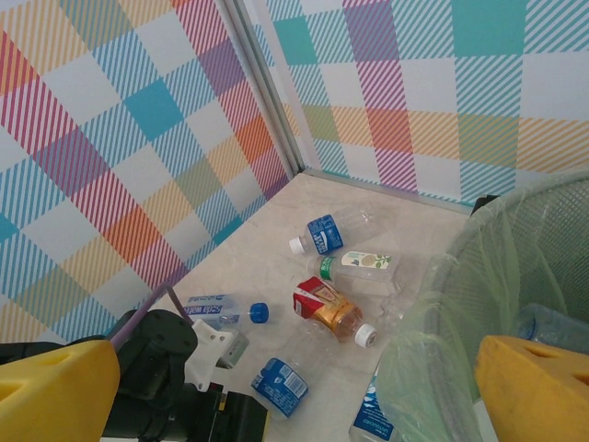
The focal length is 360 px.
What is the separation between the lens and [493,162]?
57.2cm

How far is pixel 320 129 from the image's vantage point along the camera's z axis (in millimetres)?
810

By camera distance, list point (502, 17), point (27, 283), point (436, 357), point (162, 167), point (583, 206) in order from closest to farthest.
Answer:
point (436, 357)
point (583, 206)
point (502, 17)
point (27, 283)
point (162, 167)

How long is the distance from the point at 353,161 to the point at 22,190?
62.0 cm

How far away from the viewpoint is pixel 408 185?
2.414ft

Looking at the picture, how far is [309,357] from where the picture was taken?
0.522 metres

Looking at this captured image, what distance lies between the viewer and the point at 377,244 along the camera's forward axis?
64.1 cm

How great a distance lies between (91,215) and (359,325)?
0.507 metres

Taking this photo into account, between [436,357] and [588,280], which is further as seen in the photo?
[588,280]

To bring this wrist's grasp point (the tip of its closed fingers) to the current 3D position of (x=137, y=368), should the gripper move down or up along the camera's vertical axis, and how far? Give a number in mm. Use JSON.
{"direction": "down", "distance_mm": 89}

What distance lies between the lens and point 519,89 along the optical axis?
0.477 meters

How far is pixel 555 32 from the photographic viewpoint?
413mm

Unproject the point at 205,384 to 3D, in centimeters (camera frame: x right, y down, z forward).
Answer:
(-9.2, 17.6, 39.0)

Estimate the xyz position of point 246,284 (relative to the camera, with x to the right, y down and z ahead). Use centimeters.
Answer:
(-8.2, 11.7, 67.6)

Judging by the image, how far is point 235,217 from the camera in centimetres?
88.2

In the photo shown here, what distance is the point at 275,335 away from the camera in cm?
57.0

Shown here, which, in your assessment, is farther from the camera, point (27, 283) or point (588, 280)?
point (27, 283)

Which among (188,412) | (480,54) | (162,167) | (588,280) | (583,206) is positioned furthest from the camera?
(162,167)

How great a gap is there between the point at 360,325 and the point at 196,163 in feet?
1.570

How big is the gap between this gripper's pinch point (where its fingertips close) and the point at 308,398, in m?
0.434

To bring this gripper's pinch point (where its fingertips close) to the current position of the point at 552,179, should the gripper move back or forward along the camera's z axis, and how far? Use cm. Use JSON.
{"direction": "forward", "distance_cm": 14.7}

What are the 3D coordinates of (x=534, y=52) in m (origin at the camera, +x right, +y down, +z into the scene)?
(0.299, -0.208, 0.439)

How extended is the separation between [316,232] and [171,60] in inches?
16.64

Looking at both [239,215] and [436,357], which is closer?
[436,357]

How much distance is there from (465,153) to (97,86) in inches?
24.68

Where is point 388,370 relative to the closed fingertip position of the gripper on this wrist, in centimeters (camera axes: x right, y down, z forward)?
(5.6, 5.2, 11.8)

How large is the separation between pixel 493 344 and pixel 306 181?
2.596 feet
